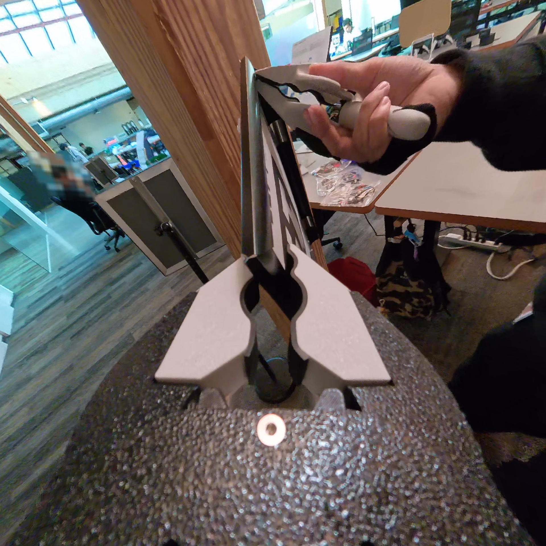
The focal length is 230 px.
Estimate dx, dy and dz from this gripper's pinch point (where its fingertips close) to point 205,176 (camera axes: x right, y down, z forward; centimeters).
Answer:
(-12.5, -16.5, 27.3)

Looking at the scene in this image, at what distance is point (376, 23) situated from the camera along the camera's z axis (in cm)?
489.7

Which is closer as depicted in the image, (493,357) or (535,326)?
(535,326)

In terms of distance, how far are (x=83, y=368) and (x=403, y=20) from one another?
385.9cm

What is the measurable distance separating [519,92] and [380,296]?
1060 millimetres

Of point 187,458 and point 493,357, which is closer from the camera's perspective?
point 187,458

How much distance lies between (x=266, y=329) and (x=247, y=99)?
1487 millimetres

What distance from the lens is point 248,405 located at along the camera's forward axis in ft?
4.101

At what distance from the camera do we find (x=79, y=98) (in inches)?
180.61

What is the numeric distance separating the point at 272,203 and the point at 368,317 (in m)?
0.091

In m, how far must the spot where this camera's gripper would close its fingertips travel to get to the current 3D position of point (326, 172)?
1.183

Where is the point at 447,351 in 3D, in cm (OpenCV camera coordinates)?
(83.7, 37.8, 110.1)

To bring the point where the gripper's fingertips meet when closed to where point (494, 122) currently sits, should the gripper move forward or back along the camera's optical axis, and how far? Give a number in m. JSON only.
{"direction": "forward", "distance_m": 0.055}

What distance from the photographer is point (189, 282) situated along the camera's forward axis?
2287mm

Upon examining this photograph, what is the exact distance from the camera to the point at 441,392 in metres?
0.061

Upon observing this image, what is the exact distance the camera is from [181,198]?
69.3 cm

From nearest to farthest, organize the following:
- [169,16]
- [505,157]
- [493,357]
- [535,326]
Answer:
[505,157], [169,16], [535,326], [493,357]

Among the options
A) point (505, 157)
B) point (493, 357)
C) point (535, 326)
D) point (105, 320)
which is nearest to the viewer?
point (505, 157)

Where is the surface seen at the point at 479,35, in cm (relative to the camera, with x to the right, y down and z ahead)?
(149.4, -172.1, 165.9)

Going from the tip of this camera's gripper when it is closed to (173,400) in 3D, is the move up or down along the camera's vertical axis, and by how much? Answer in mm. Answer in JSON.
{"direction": "down", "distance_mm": 47}

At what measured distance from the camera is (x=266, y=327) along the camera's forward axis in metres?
1.579

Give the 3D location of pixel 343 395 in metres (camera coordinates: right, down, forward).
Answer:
(0.019, 0.034, 0.062)

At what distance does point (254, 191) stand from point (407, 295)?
3.841 feet

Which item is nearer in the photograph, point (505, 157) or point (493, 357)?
point (505, 157)

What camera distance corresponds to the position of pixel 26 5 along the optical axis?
3.604 meters

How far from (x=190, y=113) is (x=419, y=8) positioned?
2.549m

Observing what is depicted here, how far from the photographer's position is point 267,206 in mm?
120
